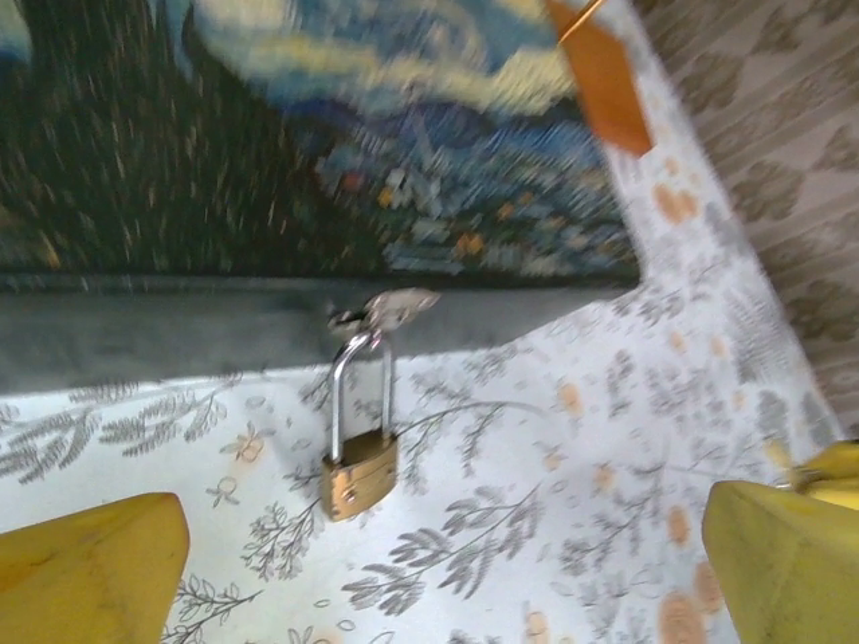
Prompt: Give the along-axis distance from the fingertip plane to the metal hasp at (x=383, y=311). Report lengths in cm. Tell me briefly.
Response: Approximately 6.5 centimetres.

Prompt: Give the along-axis distance from the fingertip plane to the tiny brass padlock at (x=359, y=472). Report lengths in cm. Tell me briefly.
Response: Approximately 7.0 centimetres.

Prompt: How far left/right must the TCP travel to sit in line with the tiny brass padlock at (x=359, y=472)? Report lengths in cm. Tell me briefly.
Response: From here, 2.8 centimetres left.

Prompt: how much to nudge the hand left or right for the metal hasp at (x=383, y=311)
Report lengths in cm. Tell me briefly.
Response: Roughly 1.6 centimetres left for the metal hasp at (x=383, y=311).

Prompt: In the end effector frame, what up/down move lines me up with the metal hasp at (x=383, y=311)? Report lengths in cm. Tell me briefly.
Response: 1.0 centimetres up in the wrist view.

